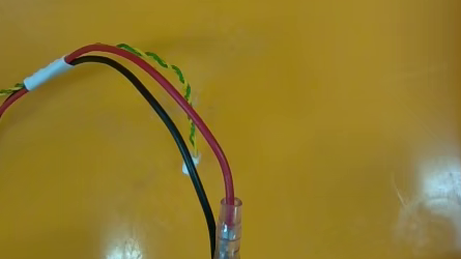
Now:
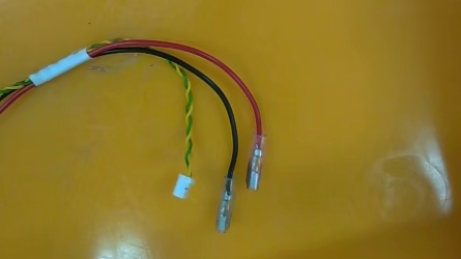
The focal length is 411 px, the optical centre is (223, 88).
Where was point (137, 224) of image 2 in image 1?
[177, 249]
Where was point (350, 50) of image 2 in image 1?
[391, 97]
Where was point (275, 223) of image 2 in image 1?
[307, 253]
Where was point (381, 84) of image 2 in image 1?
[418, 130]
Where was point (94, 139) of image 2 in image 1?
[143, 170]
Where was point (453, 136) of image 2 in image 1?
out of view
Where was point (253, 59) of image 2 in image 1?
[299, 103]
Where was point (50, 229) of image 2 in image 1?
[94, 251]
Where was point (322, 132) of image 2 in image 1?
[359, 171]
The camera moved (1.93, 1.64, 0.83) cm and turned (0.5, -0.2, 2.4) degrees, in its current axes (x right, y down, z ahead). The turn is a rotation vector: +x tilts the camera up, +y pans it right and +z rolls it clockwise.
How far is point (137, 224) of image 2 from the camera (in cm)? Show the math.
Match in image 1: (177, 249)
Lens distortion: small
Without the rotation = (177, 249) rotated by (-0.5, 0.2, -2.4) degrees = (185, 255)
Disparity in x = 185 - 137 = 48 px
Pixels from centre = 185 - 223 = -38 px
Depth = (focal length * move right - pixels from centre * move ahead) / disparity = (411 * 1.93 - (-38) * 0.83) / 48 = (793.23 - (-31.54)) / 48 = 824.77 / 48 = 17.2 cm
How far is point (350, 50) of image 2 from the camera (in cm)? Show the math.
Match in image 1: (391, 97)
Lens distortion: small
Without the rotation = (391, 97) rotated by (-0.5, 0.2, -2.4) degrees = (393, 94)
Disparity in y = 94 - 50 = 44 px
Pixels from centre = 94 - 88 = 6 px
Depth = (focal length * move down - pixels from centre * move ahead) / disparity = (411 * 1.64 - 6 * 0.83) / 44 = (674.04 - 4.98) / 44 = 669.06 / 44 = 15.2 cm
